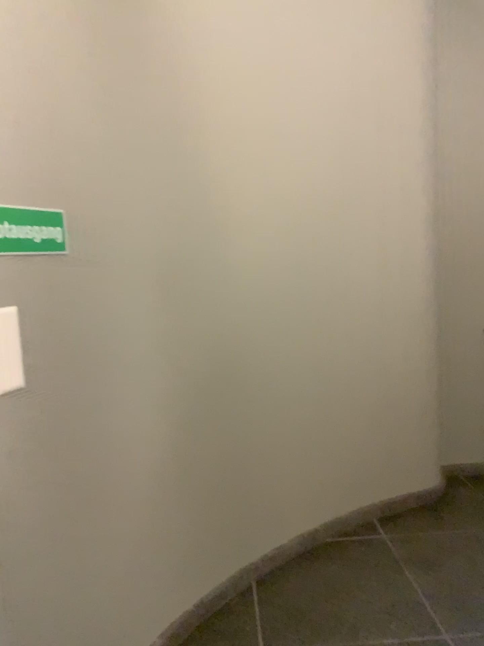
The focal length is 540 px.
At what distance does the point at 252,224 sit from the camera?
2312mm

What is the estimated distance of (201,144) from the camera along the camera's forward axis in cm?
208

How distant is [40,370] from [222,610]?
4.44 feet

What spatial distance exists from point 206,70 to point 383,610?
7.19 ft

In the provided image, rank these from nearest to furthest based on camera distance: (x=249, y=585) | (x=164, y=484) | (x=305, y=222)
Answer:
(x=164, y=484)
(x=249, y=585)
(x=305, y=222)

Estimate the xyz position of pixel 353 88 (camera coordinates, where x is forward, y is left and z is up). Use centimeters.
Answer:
(262, -54, 110)

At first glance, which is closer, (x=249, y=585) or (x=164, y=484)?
(x=164, y=484)

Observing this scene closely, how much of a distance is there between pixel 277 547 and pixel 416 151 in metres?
2.10

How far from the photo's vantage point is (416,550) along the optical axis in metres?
2.55

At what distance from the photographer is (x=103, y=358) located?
5.52ft

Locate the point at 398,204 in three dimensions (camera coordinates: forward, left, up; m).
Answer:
(2.84, -0.82, 0.58)

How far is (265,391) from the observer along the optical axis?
7.93 feet

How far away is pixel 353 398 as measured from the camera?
280cm

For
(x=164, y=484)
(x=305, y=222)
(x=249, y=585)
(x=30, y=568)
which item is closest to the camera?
(x=30, y=568)

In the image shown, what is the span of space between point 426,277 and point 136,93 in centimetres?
194

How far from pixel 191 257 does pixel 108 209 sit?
0.44 metres

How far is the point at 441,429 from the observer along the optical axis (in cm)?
311

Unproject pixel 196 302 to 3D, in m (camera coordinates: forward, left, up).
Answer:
(2.09, 0.17, 0.05)

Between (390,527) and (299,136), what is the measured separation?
6.51 feet

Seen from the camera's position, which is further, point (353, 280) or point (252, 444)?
point (353, 280)

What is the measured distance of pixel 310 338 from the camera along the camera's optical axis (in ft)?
8.50

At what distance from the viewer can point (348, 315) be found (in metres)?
2.73

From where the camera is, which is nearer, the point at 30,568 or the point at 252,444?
the point at 30,568
